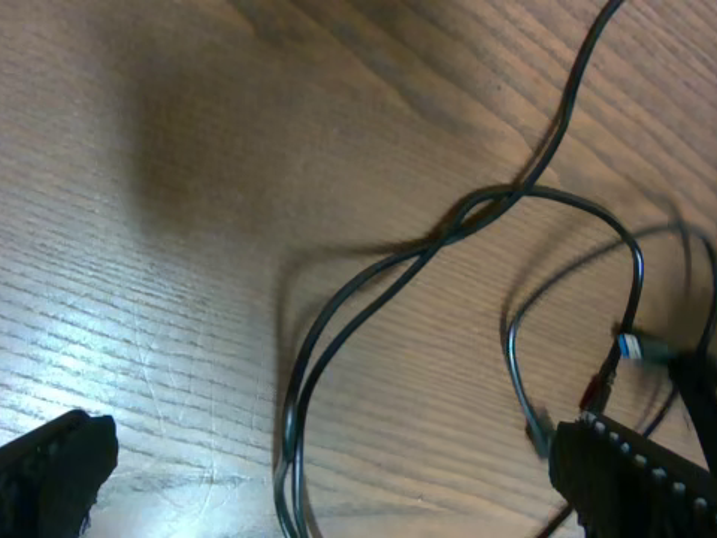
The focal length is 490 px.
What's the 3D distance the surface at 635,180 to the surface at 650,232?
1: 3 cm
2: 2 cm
1
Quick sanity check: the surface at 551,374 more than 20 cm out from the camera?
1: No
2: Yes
2
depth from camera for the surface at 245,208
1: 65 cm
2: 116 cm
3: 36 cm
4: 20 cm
4
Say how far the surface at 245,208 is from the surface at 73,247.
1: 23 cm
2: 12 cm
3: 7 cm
3
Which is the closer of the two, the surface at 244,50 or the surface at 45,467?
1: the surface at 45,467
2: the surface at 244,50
1
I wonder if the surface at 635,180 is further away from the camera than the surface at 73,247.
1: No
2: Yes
2
